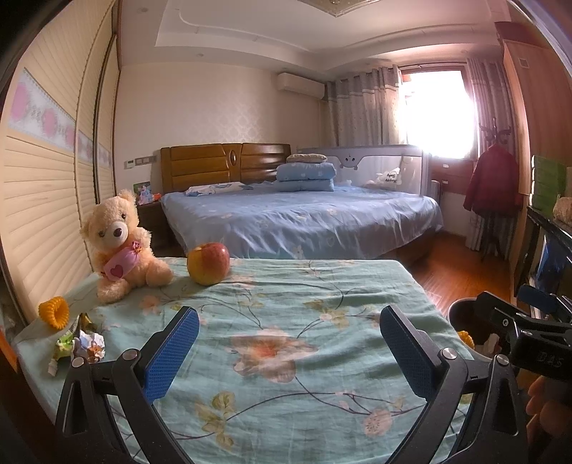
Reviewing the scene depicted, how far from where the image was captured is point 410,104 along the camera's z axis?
6.841 ft

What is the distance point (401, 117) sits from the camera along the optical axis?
2.103 m

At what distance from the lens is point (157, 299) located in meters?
0.354

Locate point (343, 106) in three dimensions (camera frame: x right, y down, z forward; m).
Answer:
(0.788, -2.012, 2.676)

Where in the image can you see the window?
(438, 114)

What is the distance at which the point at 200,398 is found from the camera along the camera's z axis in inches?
6.92

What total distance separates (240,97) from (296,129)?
0.957 metres

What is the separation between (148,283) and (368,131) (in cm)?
296.4

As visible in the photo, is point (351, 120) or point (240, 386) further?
point (351, 120)

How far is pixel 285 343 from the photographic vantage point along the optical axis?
0.265 meters

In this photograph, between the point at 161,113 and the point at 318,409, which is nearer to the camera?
the point at 318,409

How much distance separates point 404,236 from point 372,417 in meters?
1.114

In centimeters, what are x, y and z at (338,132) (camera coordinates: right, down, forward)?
(71.7, -165.0, 290.4)

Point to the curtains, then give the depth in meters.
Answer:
[365,107], 2.418 meters

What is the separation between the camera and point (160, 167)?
1947mm

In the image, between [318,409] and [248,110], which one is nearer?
[318,409]

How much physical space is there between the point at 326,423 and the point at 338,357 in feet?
0.300

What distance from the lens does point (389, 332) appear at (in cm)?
9.2

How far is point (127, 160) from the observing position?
5.573ft
